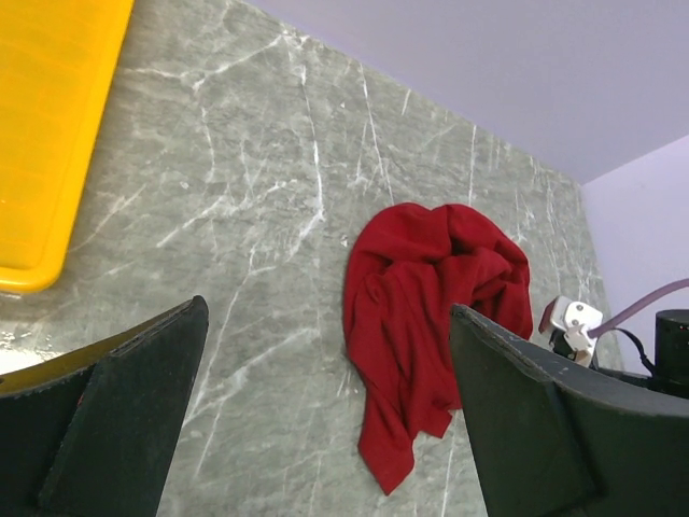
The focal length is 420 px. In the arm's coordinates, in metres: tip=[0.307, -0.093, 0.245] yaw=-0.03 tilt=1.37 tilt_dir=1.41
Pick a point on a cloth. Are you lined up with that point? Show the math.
Cloth: pixel (422, 261)
Spot straight below the gripper: (165, 390)
Gap right in the picture ≈ 0.231 m
Gap up in the picture ≈ 0.156 m
Picture right, in the arm's axes = (cos(yaw), sin(yaw)) = (cos(-0.03), sin(-0.03)) = (1.000, -0.030)
Picture up, in the arm's axes = (-sin(yaw), cos(yaw)) = (0.030, 1.000)
Move = gap right · picture right + gap up · picture up = 0.231 · (1.000, -0.030) + 0.156 · (0.030, 1.000) = (0.236, 0.149) m
New position = tip + move = (0.307, -0.093) + (0.236, 0.149) = (0.543, 0.056) m
Distance to move = √(0.236² + 0.149²) = 0.279 m
Lined up (within 0.02 m)? 0.279 ≥ 0.02, so no
